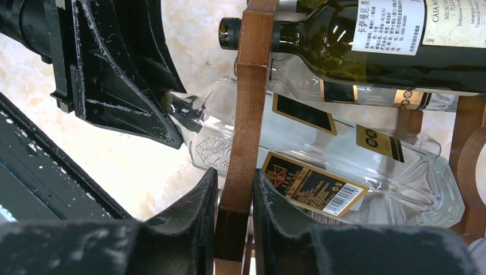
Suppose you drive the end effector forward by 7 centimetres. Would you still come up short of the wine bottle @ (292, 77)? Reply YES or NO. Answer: YES.
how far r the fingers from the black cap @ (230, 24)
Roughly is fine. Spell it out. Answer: Fifteen centimetres.
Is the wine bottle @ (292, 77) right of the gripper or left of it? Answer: Right.
